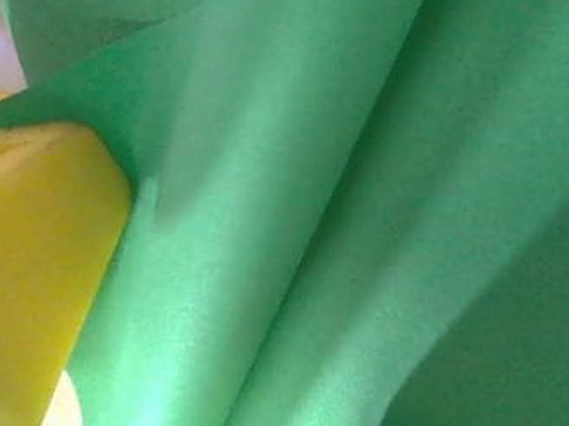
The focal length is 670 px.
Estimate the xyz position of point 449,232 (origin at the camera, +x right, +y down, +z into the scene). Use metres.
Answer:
(0.019, 0.002, 0.074)

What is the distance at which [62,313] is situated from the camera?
8.9cm

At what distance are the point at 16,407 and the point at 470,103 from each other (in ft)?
0.209

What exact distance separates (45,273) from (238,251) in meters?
0.024

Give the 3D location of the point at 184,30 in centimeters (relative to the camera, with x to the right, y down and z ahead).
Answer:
(-1.2, -2.3, 8.6)

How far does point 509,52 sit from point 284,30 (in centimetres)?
2.4

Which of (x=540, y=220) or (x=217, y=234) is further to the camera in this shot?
(x=217, y=234)

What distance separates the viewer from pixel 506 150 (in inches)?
2.65

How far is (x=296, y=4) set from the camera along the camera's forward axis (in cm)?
7.0

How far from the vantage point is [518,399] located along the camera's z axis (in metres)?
0.076

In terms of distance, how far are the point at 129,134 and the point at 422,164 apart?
4.2 cm

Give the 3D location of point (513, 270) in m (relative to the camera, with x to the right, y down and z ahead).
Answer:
(0.025, 0.006, 0.071)

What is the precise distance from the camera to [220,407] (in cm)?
10.6

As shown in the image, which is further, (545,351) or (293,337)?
(293,337)

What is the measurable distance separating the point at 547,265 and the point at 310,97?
32 mm

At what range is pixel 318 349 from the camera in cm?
9.0

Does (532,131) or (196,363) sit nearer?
(532,131)

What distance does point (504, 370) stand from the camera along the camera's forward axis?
76 millimetres

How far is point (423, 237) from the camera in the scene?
7.6cm

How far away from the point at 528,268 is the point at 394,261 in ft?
0.052

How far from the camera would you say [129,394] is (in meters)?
0.113
